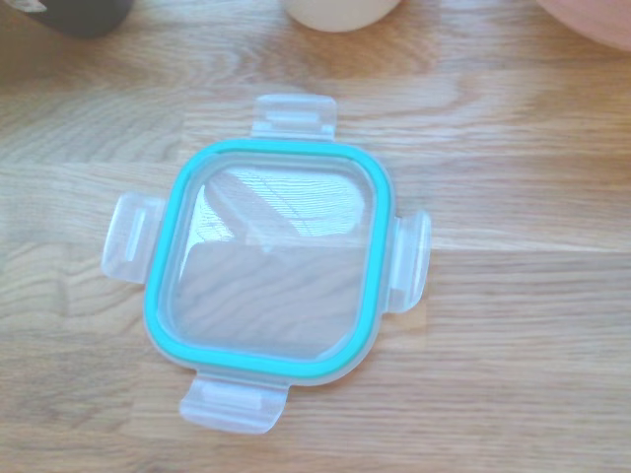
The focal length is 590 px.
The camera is 0.291 m above the work surface.
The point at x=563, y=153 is 0.000 m above the work surface.
